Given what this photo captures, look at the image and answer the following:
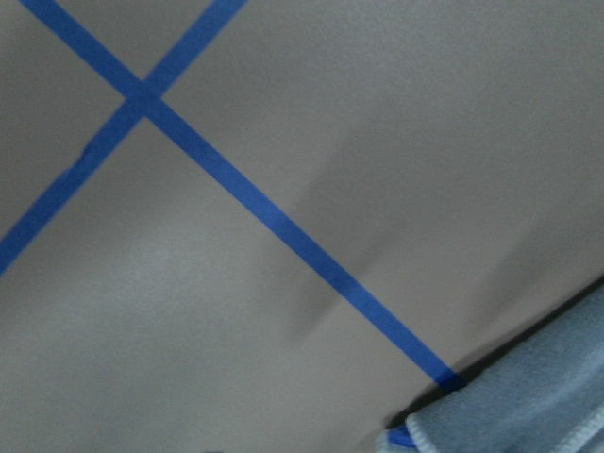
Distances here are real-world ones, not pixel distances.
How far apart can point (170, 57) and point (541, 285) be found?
202 millimetres

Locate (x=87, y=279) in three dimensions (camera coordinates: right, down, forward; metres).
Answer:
(-0.100, 0.025, 0.202)

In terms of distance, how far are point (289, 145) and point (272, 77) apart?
30 mm

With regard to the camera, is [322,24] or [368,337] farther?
[368,337]

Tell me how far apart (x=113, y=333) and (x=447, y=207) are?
0.554ft

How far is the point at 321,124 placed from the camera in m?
0.193

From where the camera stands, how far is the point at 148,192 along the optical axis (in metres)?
0.196

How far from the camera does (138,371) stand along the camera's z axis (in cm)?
21.2

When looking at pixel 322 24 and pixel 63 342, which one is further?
pixel 63 342

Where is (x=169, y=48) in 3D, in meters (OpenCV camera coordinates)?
(-0.056, -0.075, 0.184)

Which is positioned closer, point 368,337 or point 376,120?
point 376,120

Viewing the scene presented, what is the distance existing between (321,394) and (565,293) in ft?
0.430

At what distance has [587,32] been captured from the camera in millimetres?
191

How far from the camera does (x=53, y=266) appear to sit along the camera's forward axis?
200 mm

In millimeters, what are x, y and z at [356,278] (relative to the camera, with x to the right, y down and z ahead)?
(25, 26, 208)

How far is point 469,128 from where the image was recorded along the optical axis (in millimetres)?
197

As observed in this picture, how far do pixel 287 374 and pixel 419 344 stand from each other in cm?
6.7

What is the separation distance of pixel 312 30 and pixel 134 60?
0.251ft

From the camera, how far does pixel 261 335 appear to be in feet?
0.694

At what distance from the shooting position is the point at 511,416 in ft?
0.664

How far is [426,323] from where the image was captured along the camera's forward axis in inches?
8.44
